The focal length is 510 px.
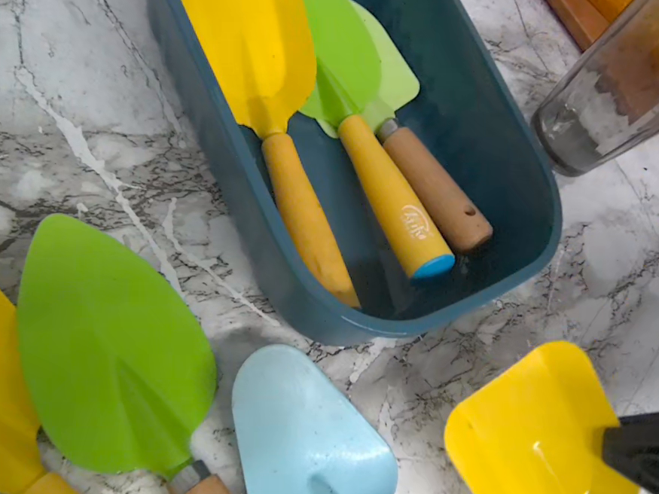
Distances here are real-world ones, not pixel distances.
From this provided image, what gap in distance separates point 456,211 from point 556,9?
0.890ft

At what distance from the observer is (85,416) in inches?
7.55

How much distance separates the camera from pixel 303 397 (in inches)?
8.81

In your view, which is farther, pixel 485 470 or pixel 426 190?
pixel 426 190

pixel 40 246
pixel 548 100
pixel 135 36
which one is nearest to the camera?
pixel 40 246

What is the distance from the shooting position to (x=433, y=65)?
308mm

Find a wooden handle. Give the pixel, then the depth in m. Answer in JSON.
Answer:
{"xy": [434, 191], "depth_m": 0.283}

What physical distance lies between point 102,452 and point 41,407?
0.090 feet

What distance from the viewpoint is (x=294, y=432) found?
22.1 cm

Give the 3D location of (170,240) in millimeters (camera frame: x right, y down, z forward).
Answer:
(-75, -2, 242)

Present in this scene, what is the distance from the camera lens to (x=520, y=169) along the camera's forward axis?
265 mm

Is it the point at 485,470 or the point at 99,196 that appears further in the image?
the point at 99,196

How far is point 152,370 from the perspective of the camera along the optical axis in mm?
211

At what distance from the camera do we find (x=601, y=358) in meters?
0.321

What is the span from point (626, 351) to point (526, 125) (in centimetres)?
17.3

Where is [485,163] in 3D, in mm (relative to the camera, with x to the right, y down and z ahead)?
(87, -43, 285)

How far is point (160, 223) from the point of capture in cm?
24.3

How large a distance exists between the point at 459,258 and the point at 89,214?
0.188 m
